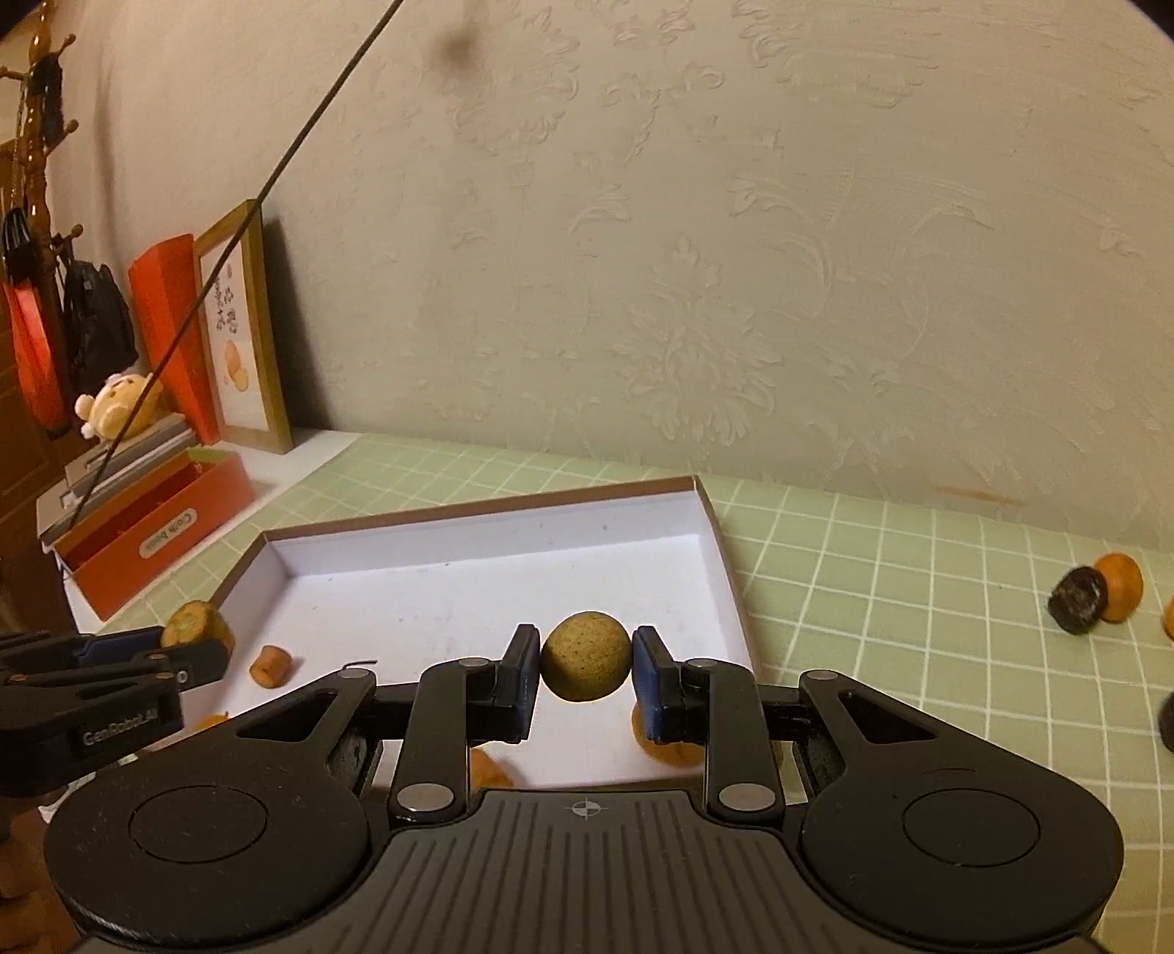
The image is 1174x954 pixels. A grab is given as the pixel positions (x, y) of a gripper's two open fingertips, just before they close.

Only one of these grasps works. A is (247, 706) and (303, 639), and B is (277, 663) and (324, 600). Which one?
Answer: A

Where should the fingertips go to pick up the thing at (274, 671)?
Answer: [[251, 691], [299, 653]]

